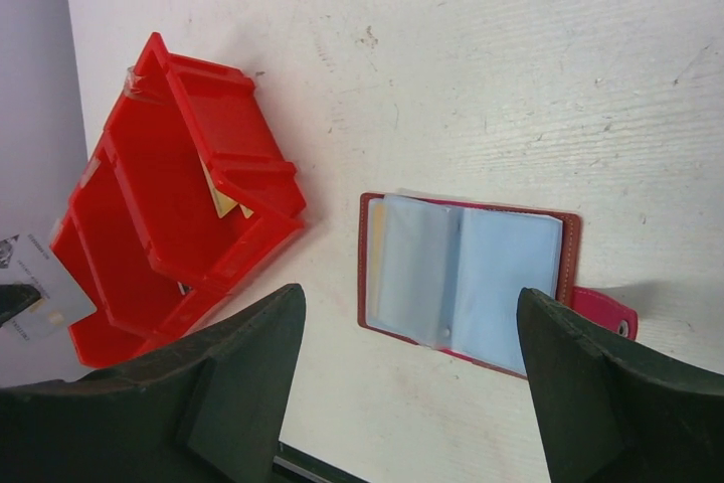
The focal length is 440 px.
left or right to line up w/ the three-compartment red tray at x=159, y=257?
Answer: It's left for the three-compartment red tray at x=159, y=257.
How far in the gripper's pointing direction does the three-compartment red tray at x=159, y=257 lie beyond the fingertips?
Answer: 13.7 cm from the fingertips.
